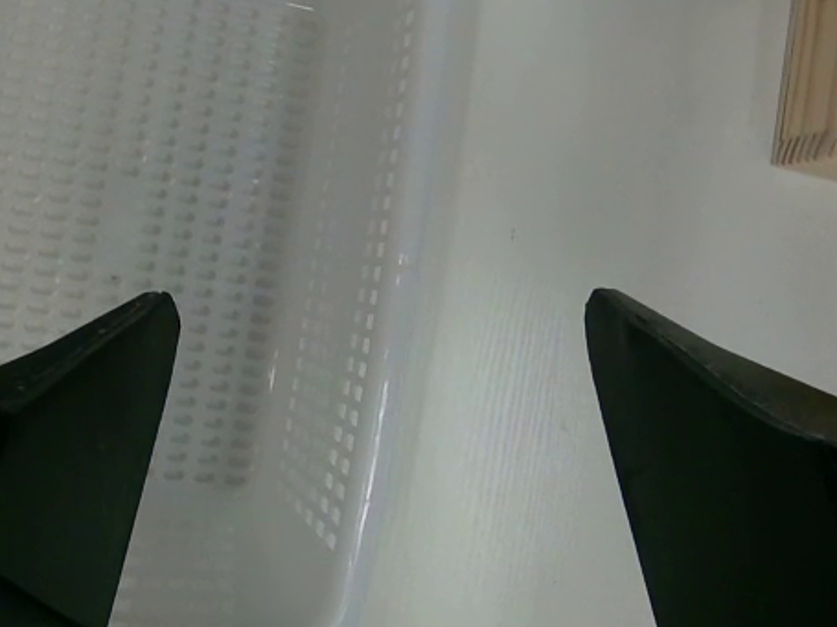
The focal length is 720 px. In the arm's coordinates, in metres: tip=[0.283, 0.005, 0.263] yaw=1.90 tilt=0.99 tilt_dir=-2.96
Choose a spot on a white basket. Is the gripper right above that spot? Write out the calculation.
White basket: at (113, 28)
Where the gripper would land: (288, 294)
Error right in the picture ≈ -0.094 m
Error up in the picture ≈ 0.140 m
Picture right, in the arm's axes = (cos(yaw), sin(yaw)) = (cos(1.90), sin(1.90)) = (-0.323, 0.946)
Picture up, in the arm's axes = (-sin(yaw), cos(yaw)) = (-0.946, -0.323)
Move = error right × picture right + error up × picture up = -0.094 × (-0.323, 0.946) + 0.140 × (-0.946, -0.323) = (-0.102, -0.134) m
Goal = tip + move = (0.283, 0.005) + (-0.102, -0.134) = (0.181, -0.129) m
Length of the move = √((-0.102)² + (-0.134)²) = 0.168 m
Lined up (within 0.02 m)? 0.168 ≥ 0.02, so no
